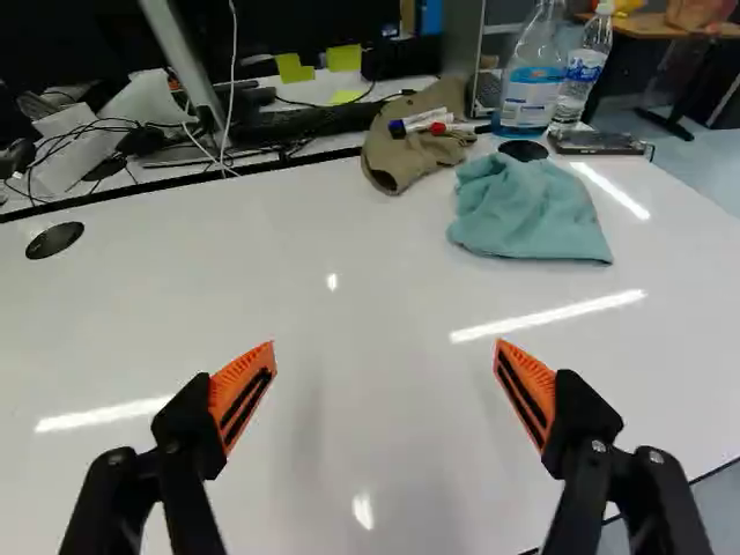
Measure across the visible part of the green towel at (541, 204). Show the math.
Physical size ≈ 18.8 cm
Opposite edges: (456, 200), (594, 207)
Size in the image = √((594 - 456)² + (207 - 200)²) = 138 px
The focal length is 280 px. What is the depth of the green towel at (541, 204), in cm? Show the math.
Distance = focal length · physical size / size in the image = 280 · 18.8 / 138 = 38.1 cm
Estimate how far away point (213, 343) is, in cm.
29.8
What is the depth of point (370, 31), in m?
0.558
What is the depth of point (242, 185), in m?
0.508
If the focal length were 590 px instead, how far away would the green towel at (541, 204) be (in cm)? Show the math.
Distance = focal length · physical size / size in the image = 590 · 18.8 / 138 = 80.4 cm
